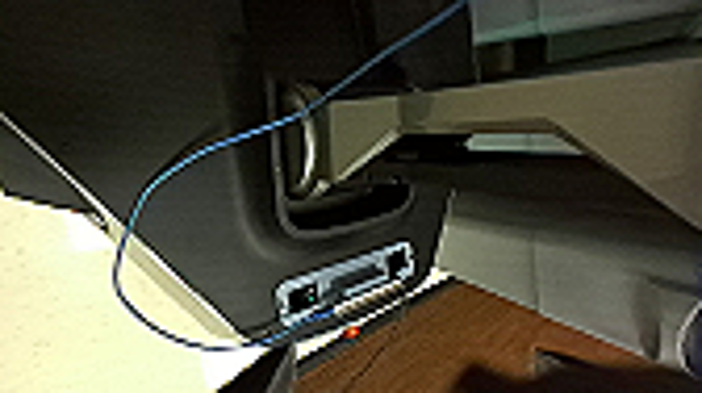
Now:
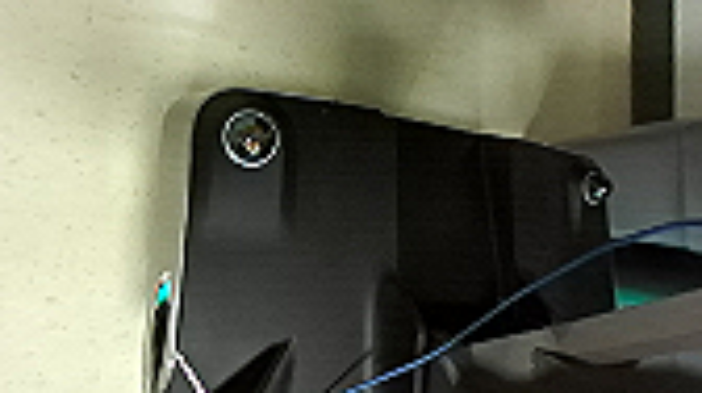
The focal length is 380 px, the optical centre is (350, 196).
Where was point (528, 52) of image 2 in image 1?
out of view
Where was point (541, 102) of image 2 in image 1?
out of view
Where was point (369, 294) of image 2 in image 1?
[215, 55]
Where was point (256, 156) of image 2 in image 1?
out of view
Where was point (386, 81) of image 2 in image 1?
out of view
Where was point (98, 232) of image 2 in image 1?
out of view
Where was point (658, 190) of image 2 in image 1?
out of view
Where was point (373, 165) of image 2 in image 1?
out of view
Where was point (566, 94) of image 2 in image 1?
out of view
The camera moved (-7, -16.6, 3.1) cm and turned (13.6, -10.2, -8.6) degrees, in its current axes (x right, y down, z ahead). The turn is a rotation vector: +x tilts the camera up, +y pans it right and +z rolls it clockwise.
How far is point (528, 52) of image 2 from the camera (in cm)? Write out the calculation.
Same point in image 1: out of view, so can't triangulate
Estimated depth ≈ 99.1 cm
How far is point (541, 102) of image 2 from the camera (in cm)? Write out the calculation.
Same point in image 1: out of view, so can't triangulate
Estimated depth ≈ 101.0 cm
